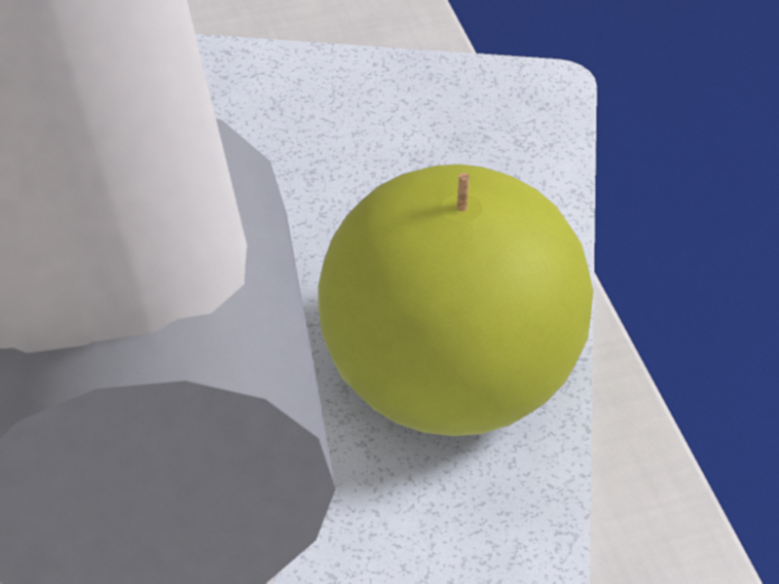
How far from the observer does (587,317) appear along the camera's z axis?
1.716 ft

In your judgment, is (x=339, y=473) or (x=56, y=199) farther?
(x=339, y=473)

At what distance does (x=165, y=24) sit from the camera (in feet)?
0.896

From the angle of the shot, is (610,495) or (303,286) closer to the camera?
(610,495)

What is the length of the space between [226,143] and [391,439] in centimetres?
21.9

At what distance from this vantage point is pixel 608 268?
1.450 metres

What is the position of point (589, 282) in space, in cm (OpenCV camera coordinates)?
(4.9, -0.2, 52.6)

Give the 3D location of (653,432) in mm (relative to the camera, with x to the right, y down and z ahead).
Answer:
(67, 36, 548)

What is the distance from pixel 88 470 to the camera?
0.303 metres

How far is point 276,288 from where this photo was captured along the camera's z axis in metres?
0.321

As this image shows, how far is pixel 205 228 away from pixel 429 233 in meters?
0.213

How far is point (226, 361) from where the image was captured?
299 millimetres

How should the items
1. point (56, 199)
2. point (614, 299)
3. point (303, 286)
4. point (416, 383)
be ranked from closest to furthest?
point (56, 199)
point (416, 383)
point (303, 286)
point (614, 299)

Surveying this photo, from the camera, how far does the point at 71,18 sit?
0.258 m

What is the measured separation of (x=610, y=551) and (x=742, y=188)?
1.015 metres

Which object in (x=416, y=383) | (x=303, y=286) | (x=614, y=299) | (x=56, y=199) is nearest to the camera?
(x=56, y=199)

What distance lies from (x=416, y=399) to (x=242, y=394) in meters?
0.217

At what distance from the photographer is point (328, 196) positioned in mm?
604

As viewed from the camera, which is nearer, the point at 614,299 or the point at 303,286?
the point at 303,286

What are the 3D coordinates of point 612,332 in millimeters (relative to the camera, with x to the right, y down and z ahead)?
(59, 11, 573)

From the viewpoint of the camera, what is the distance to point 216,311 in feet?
1.002

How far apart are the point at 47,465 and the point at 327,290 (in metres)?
0.224
